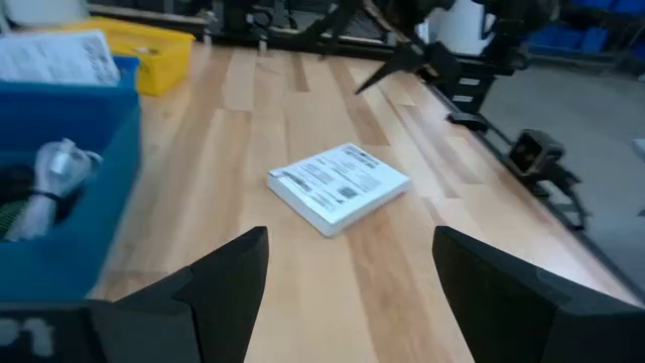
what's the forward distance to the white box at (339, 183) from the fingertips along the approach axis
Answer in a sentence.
The approach depth from the fingertips to the white box at (339, 183) is about 21.7 centimeters.
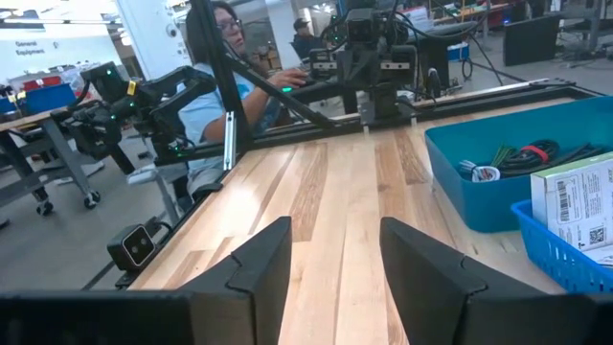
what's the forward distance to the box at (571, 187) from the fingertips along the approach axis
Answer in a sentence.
The approach depth from the fingertips to the box at (571, 187) is about 13.1 centimeters.
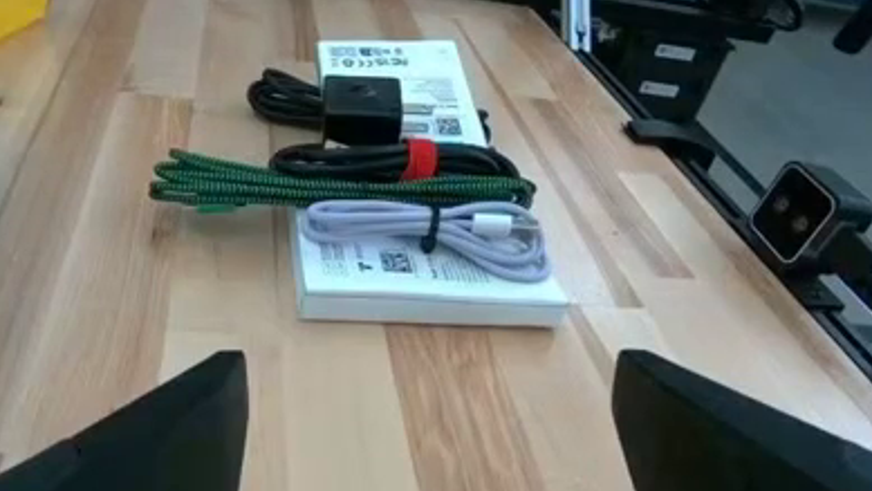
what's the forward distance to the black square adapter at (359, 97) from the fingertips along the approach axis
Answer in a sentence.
The approach depth from the fingertips to the black square adapter at (359, 97) is about 29.7 centimeters.
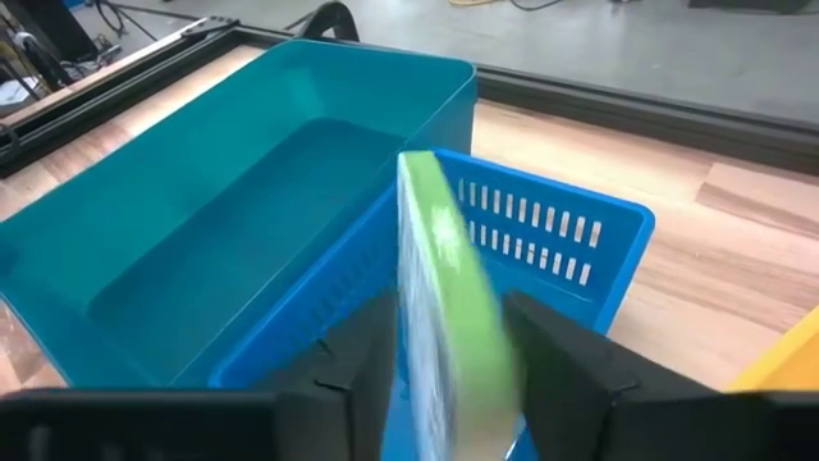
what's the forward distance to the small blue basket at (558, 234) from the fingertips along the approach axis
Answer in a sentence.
The approach depth from the fingertips to the small blue basket at (558, 234) is about 9.0 centimeters.
